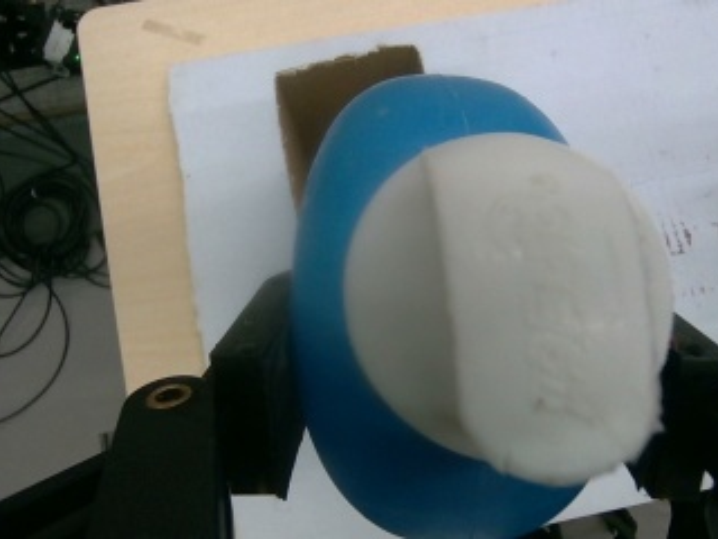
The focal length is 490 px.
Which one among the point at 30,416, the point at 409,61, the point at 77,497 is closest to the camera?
the point at 77,497

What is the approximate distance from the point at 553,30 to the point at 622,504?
472 millimetres

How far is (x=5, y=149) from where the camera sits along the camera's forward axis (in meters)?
1.20

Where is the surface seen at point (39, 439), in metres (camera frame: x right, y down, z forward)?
(-0.727, 0.387, 1.165)

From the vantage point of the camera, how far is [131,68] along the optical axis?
52.0 cm

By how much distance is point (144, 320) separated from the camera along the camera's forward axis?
0.49 metres

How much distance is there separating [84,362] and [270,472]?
1.27 metres

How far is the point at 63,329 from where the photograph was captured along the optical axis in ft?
3.88

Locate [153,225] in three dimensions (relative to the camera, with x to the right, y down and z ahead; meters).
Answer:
(-0.203, -0.044, 0.502)

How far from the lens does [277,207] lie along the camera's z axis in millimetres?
487

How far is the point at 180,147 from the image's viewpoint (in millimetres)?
502

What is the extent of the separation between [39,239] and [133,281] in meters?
0.86

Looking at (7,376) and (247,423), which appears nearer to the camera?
(247,423)

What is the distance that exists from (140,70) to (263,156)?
161 millimetres

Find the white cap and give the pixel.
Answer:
(510, 304)

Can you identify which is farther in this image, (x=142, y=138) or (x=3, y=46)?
(x=3, y=46)

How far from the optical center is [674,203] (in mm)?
459

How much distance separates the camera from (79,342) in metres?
1.18
